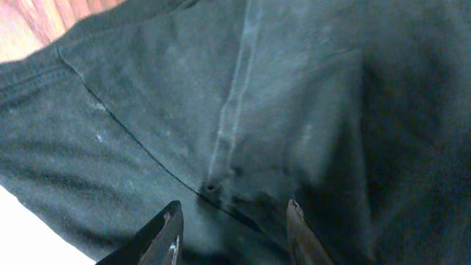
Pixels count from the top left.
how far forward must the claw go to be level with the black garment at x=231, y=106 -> Roughly 40 mm.
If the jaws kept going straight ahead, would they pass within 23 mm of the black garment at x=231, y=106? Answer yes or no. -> No.
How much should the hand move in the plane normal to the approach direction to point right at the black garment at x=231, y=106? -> Left: 1 mm / up: 34 mm.
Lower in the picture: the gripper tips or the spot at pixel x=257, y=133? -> The gripper tips.
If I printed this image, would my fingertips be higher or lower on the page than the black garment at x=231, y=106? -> Lower.
